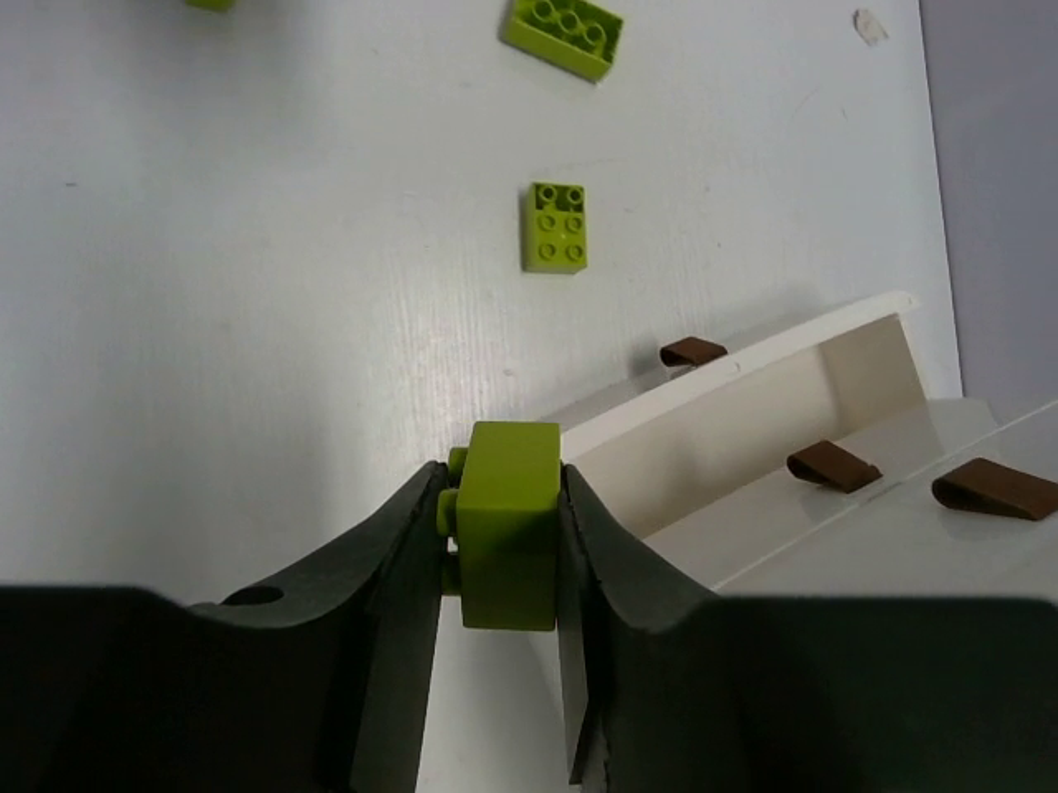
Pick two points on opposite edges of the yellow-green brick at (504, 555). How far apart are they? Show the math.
True size ~ 4.5 cm
Opposite edges: (502, 628), (509, 422)
Apparent size = sqrt((509 - 502)**2 + (628 - 422)**2) = 206 px
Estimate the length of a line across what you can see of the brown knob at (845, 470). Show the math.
True size ~ 3.6 cm
Opposite edges: (794, 453), (876, 480)
Apparent size = sqrt((876 - 794)**2 + (480 - 453)**2) = 86 px
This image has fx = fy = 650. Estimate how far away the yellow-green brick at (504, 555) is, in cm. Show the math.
Depth = focal length * true size / apparent size = 650 * 4.5 / 206 = 14.2 cm
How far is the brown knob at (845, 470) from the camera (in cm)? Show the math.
Depth = focal length * true size / apparent size = 650 * 3.6 / 86 = 27.2 cm
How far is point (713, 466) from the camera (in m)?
0.408
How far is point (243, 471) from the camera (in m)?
0.330
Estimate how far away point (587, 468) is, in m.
0.385
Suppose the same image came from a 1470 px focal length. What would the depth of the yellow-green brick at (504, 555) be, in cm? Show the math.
Depth = focal length * true size / apparent size = 1470 * 4.5 / 206 = 32.1 cm
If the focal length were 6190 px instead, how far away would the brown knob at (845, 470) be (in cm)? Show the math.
Depth = focal length * true size / apparent size = 6190 * 3.6 / 86 = 259.1 cm
